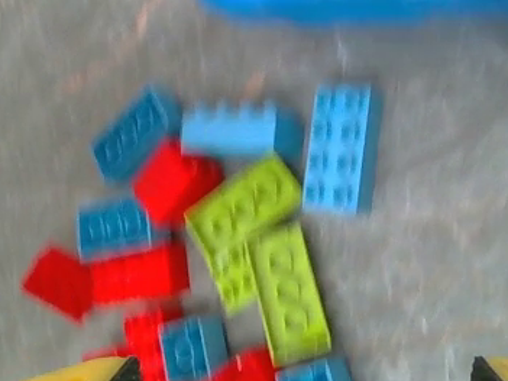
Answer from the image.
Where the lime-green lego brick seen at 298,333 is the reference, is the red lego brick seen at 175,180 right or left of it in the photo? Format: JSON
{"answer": "left"}
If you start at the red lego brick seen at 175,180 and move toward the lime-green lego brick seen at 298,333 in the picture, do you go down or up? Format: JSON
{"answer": "down"}
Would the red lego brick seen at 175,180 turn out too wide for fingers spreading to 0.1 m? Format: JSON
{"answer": false}
